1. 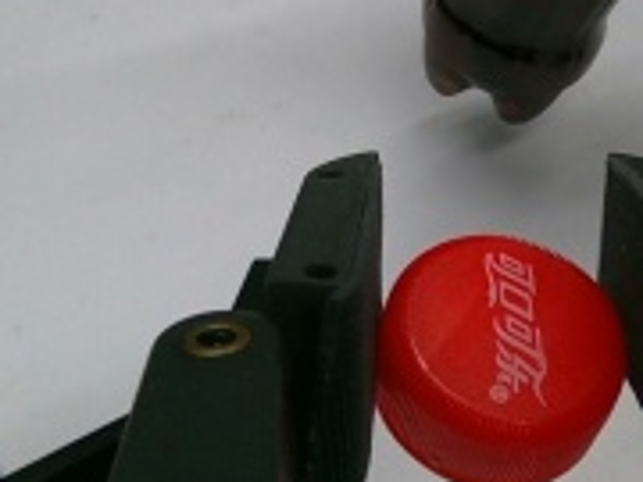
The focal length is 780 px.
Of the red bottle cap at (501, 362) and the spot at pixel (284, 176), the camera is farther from the spot at pixel (284, 176).
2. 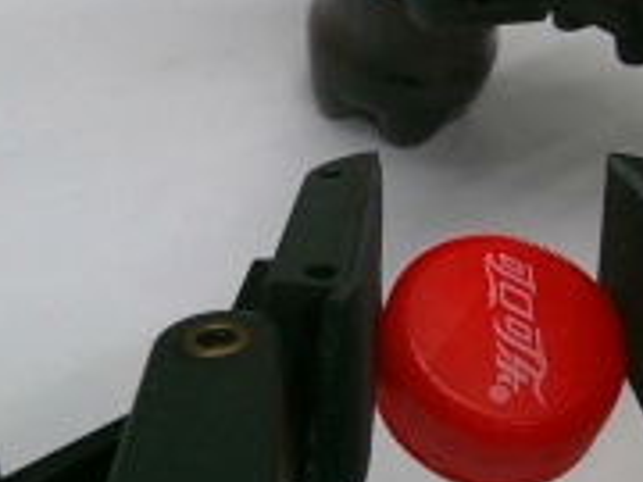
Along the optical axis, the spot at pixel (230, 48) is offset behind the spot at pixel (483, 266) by eighteen centimetres.
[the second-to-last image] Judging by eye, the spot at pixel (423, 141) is thirty centimetres from the camera.
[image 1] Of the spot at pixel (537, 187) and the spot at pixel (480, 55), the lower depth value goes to the spot at pixel (480, 55).
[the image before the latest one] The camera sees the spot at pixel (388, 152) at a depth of twenty-nine centimetres.
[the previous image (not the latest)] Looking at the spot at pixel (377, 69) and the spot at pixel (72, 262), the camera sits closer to the spot at pixel (72, 262).
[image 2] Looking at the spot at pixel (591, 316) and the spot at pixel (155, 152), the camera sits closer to the spot at pixel (591, 316).
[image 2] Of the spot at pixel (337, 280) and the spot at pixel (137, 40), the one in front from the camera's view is the spot at pixel (337, 280).
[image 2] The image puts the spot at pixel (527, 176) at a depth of twenty-six centimetres.
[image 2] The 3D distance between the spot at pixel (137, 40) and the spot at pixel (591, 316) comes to twenty-two centimetres.
